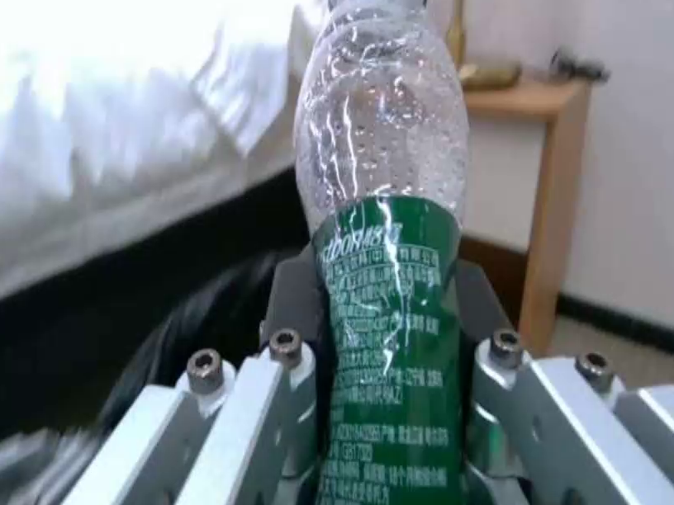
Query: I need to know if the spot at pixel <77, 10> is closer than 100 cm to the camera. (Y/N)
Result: Y
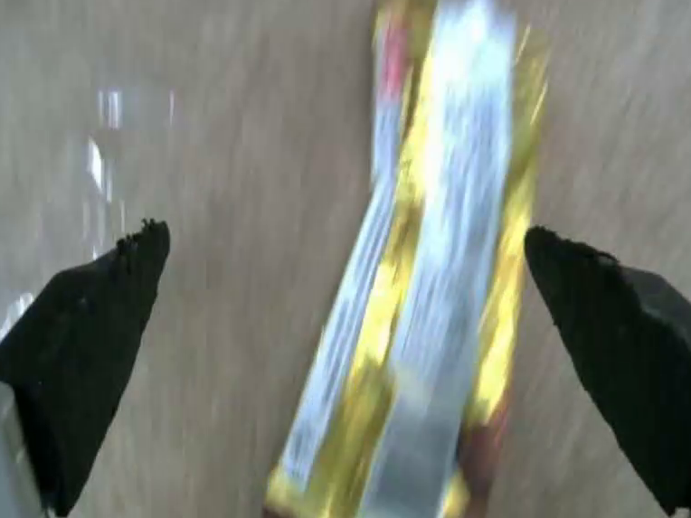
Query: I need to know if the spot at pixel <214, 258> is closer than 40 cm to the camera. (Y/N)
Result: Y
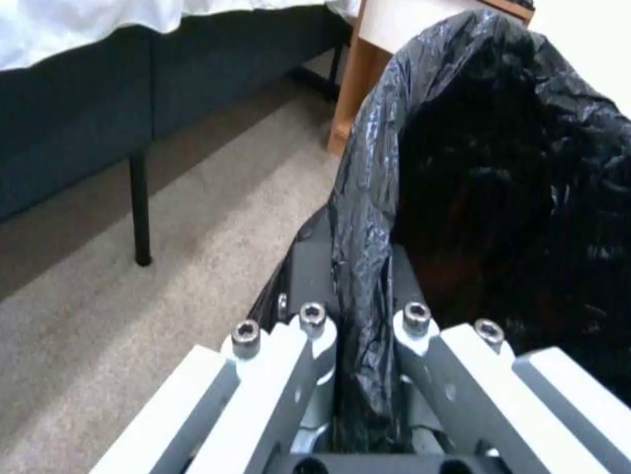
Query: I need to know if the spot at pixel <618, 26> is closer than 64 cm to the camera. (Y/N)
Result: N
